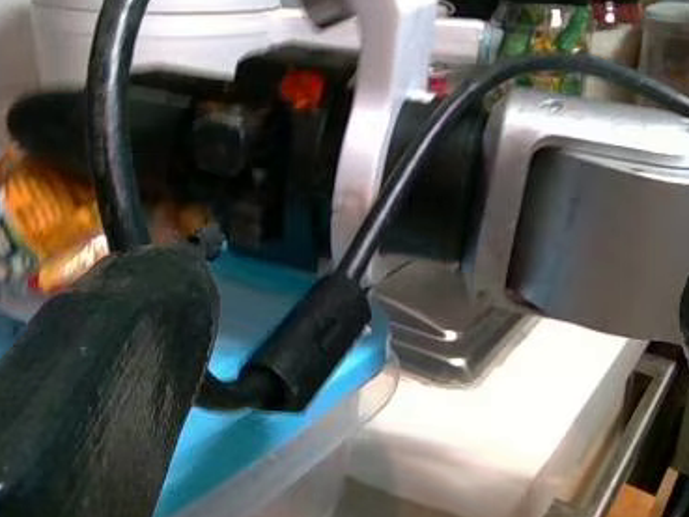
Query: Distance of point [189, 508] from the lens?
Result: 180 mm
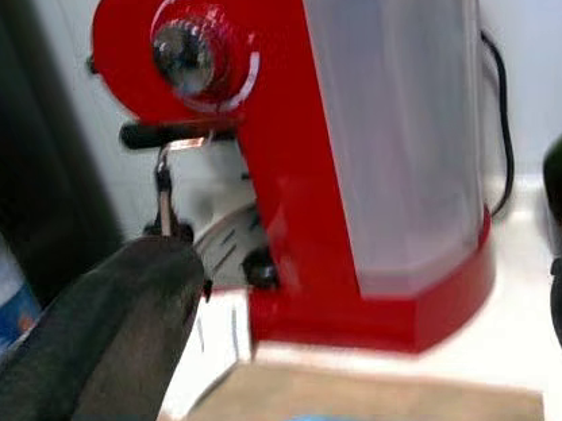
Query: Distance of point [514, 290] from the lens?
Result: 425 mm
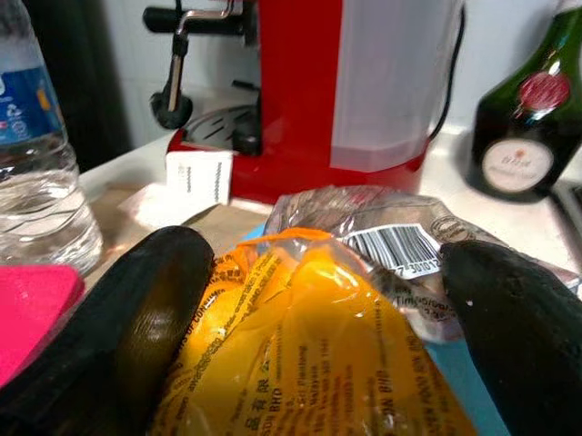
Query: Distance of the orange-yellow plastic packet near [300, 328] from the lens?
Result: 84 mm
